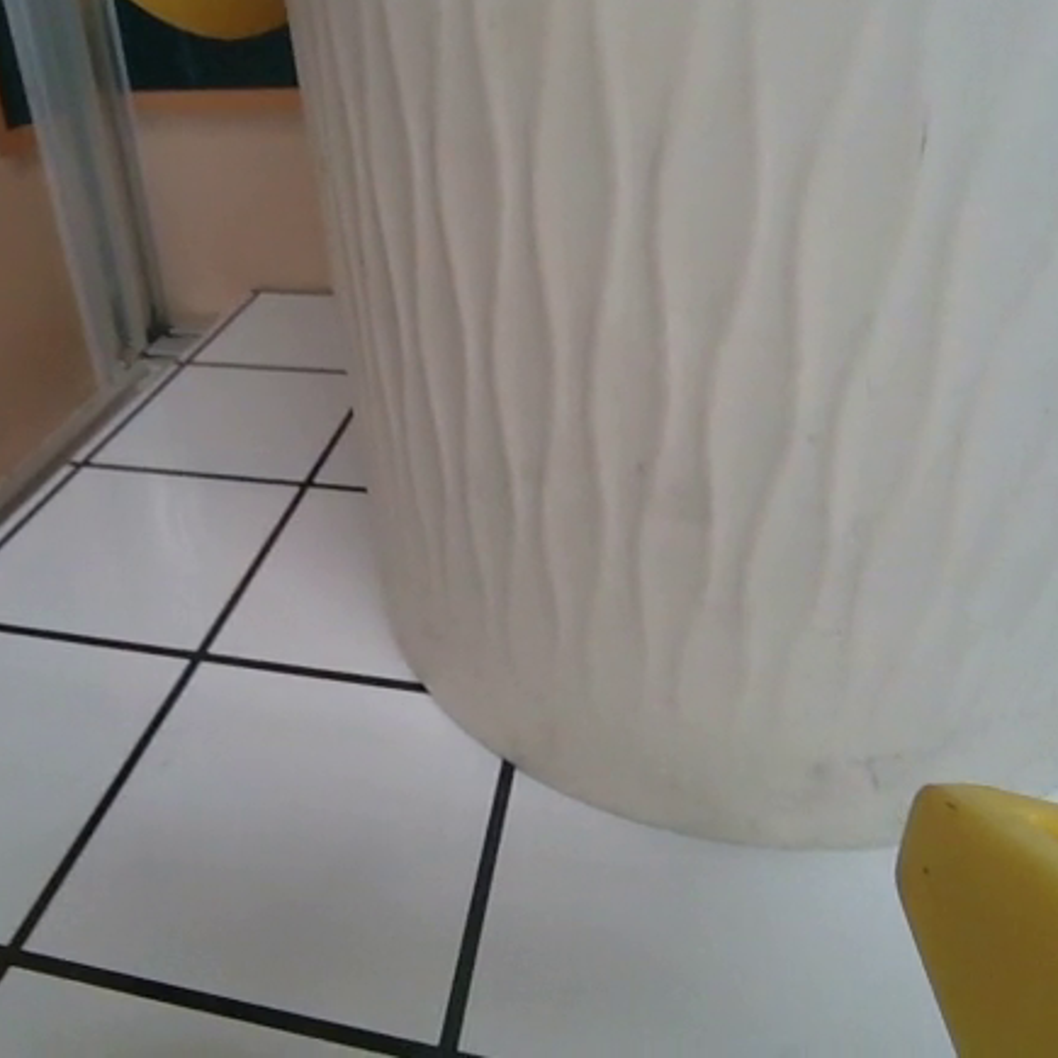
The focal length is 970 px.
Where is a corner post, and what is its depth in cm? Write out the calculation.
Location: (79, 134)
Edge pixels: (40, 137), (130, 115)
Size in the image = √((130 - 40)² + (137 - 115)²) = 93 px
Actual size ≈ 5.0 cm
Depth = focal length × actual size / size in the image = 970 × 5.0 / 93 = 52.2 cm
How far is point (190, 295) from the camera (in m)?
0.571
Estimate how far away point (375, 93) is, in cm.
17.2
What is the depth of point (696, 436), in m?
0.166
